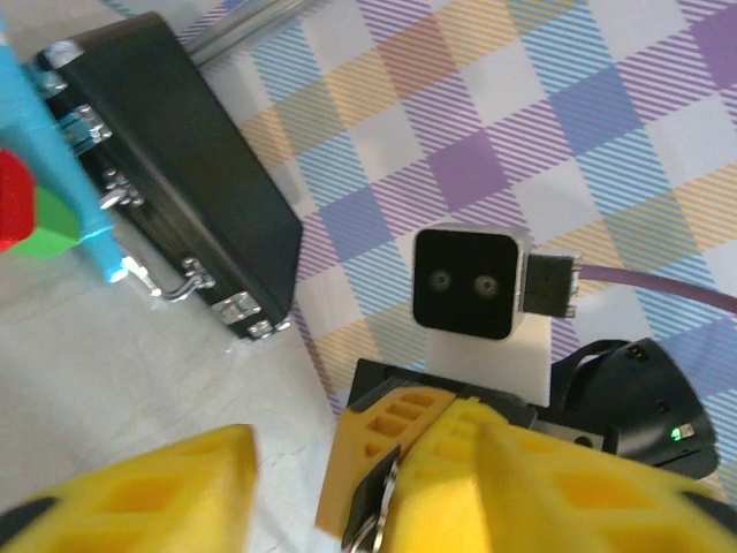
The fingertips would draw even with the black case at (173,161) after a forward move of 31.2 cm.
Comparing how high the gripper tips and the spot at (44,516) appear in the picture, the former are higher.
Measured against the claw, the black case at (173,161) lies left.
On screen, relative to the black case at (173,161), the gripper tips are lower.
